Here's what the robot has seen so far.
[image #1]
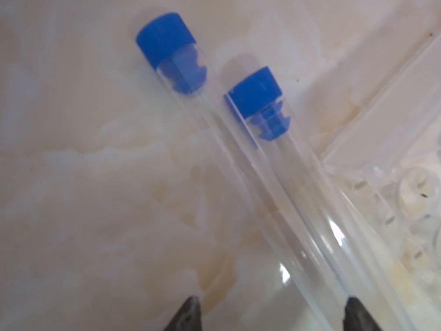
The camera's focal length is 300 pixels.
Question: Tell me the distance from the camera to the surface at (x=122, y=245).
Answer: Looks like 0.105 m.

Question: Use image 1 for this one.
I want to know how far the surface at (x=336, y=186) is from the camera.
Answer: 0.108 m.

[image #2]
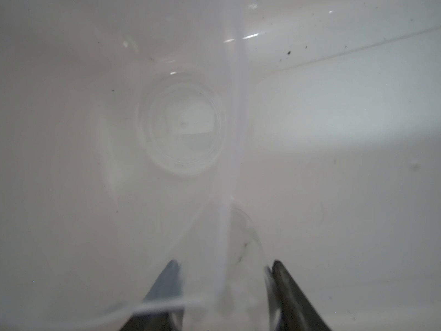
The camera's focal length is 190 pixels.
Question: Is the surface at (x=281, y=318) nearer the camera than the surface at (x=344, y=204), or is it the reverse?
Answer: Pretty sure it's the surface at (x=281, y=318).

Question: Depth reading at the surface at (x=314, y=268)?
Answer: Close to 0.123 m.

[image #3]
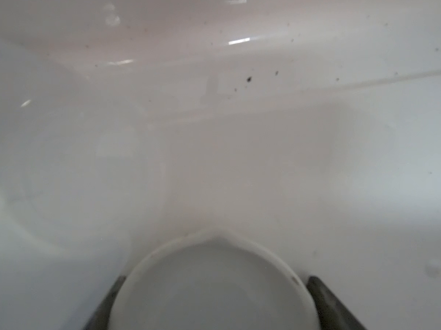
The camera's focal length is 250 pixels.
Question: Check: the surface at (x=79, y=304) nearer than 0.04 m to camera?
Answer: No.

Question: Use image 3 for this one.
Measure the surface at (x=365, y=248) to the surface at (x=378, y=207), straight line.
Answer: approx 0.016 m

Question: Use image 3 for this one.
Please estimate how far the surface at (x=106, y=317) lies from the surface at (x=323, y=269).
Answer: Around 0.077 m.

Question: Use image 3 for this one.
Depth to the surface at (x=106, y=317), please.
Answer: Estimated at 0.076 m.

